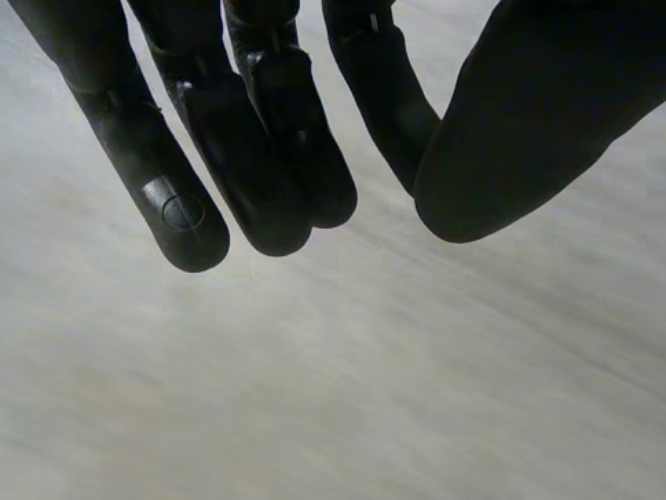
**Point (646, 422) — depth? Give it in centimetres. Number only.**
44.9

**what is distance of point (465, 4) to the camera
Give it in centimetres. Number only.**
68.6

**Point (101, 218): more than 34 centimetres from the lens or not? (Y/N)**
Y

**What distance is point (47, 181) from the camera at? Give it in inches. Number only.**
29.9

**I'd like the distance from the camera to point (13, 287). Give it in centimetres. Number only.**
69.8

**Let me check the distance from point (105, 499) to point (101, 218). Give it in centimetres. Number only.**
34.2

